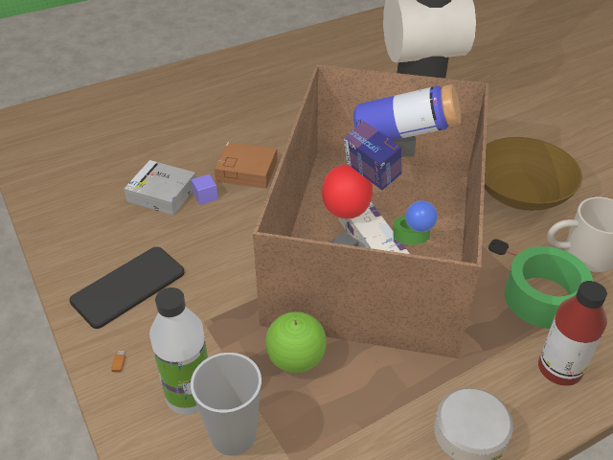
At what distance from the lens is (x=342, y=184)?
0.97 metres

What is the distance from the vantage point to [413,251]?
1.03m

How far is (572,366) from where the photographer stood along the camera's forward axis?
2.760 ft

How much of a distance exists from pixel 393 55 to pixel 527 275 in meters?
0.42

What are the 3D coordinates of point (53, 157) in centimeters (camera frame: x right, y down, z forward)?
(-42.8, -12.2, 119.5)

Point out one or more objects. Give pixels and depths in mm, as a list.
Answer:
- jar (411, 112): 965 mm

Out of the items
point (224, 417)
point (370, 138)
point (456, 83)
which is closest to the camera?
point (224, 417)

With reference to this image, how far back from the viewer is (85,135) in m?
1.24

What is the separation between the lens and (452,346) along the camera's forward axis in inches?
34.79

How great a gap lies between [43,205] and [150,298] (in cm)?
27.5

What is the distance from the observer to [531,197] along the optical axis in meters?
1.11

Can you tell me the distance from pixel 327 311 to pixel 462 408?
7.85 inches

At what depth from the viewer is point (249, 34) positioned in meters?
3.08

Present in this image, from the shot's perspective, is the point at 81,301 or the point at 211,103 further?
the point at 211,103

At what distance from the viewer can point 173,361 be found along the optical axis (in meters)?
0.77

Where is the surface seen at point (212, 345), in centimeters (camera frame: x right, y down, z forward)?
(-12.2, 14.9, 91.4)

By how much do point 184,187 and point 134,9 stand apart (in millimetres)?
2418
